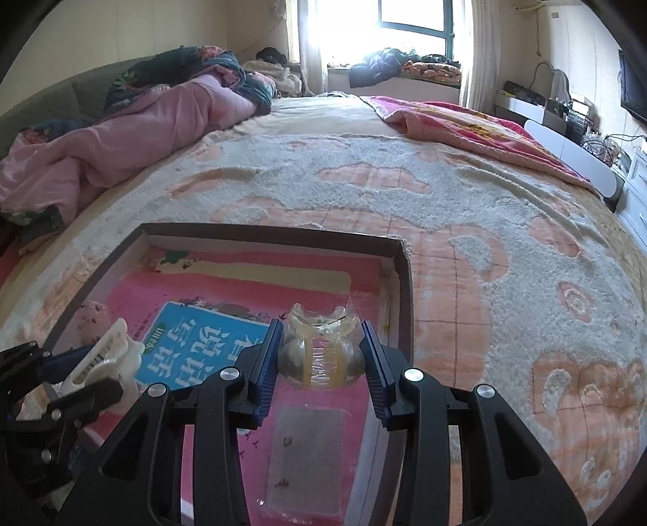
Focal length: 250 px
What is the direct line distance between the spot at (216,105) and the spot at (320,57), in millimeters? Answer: 1877
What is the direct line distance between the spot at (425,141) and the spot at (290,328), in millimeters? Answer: 556
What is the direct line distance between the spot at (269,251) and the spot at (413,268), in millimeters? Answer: 137
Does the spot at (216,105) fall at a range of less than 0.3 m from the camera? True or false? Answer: False
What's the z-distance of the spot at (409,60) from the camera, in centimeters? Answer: 177.6
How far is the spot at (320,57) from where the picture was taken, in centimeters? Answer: 174.5
